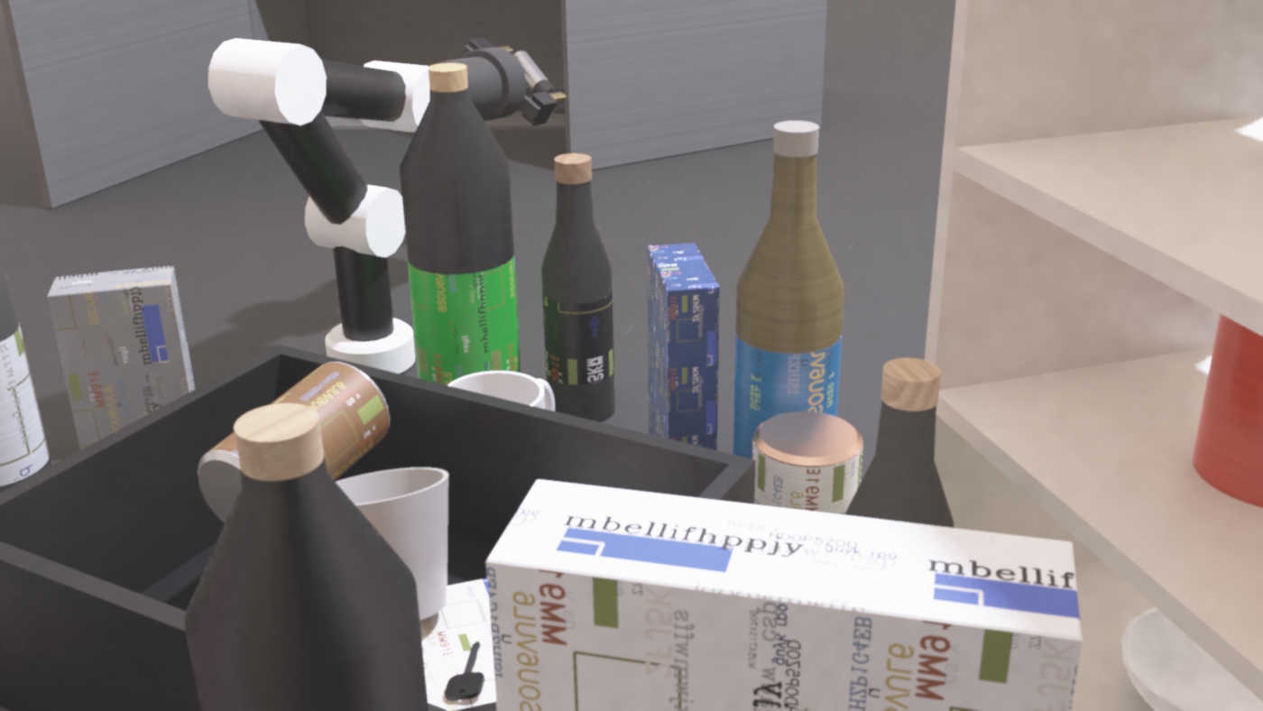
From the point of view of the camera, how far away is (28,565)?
733 mm

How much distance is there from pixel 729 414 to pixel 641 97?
31.36 inches

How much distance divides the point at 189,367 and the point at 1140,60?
0.731 metres

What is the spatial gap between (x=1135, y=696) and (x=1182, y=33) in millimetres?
392

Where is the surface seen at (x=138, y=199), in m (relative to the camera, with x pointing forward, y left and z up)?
(1.739, 0.660, 0.208)

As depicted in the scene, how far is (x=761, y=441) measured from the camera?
87.4 centimetres

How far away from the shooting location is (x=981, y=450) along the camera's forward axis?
0.761 m

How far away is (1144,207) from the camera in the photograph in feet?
2.099

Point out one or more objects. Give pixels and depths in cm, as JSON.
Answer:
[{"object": "box", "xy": [119, 346], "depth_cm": 98.7}, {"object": "bottle", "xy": [788, 300], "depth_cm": 89.0}]

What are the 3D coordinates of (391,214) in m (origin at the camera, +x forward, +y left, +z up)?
(1.181, 0.218, 0.128)

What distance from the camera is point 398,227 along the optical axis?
47.00 inches

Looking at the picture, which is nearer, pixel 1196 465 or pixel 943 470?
pixel 1196 465

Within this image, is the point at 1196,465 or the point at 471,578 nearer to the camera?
the point at 1196,465

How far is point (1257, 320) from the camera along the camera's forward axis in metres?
0.533

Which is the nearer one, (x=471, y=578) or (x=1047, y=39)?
(x=1047, y=39)

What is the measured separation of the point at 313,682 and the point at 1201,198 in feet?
1.584

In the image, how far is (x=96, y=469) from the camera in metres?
0.854

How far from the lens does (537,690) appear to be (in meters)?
0.450
